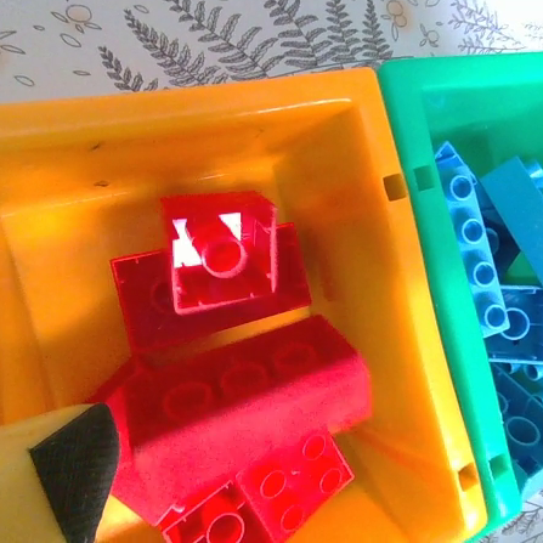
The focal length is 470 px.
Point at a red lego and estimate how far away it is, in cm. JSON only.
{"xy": [220, 232], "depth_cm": 14.5}
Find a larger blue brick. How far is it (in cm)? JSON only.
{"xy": [542, 445], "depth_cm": 17.6}
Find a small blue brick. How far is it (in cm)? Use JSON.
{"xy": [518, 187], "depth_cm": 20.0}
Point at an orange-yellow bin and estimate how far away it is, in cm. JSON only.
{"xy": [56, 185], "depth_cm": 14.0}
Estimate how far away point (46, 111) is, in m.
0.099
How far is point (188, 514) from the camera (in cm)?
15.5
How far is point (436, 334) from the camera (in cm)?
13.8
